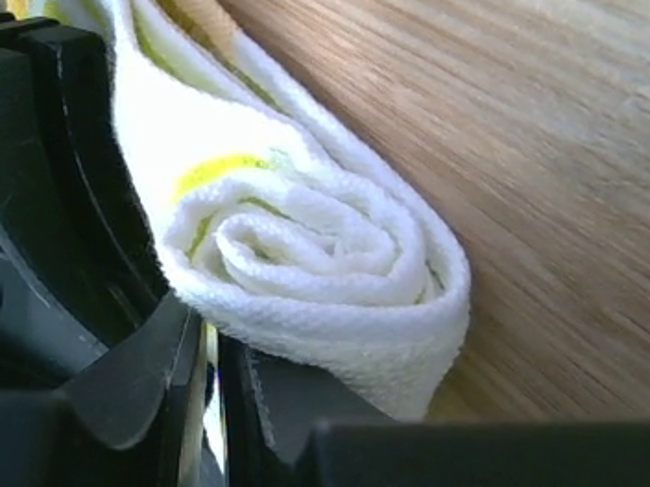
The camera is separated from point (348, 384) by 4 in.
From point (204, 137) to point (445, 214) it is 2 in.
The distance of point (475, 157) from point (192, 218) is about 2 in.
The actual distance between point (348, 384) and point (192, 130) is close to 2 in.
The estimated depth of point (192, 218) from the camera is 5 in.
